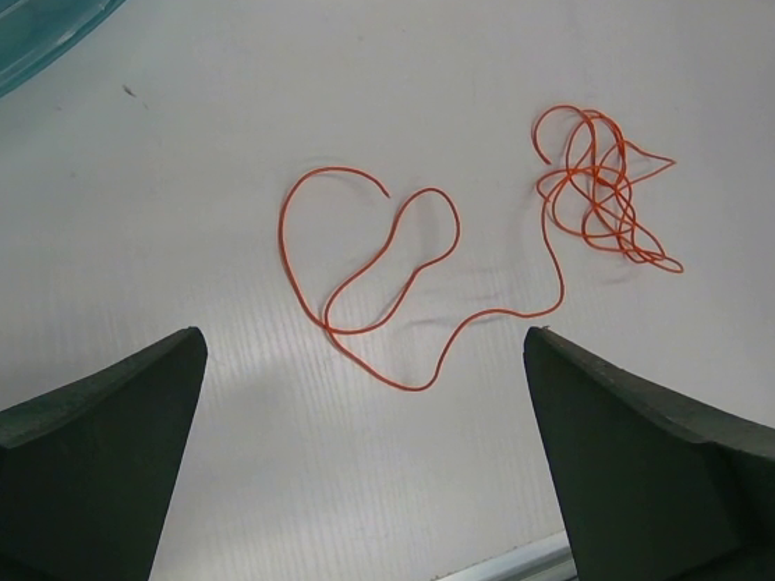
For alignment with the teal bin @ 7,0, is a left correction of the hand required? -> Yes.
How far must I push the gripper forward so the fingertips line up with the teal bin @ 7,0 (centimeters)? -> 10.3
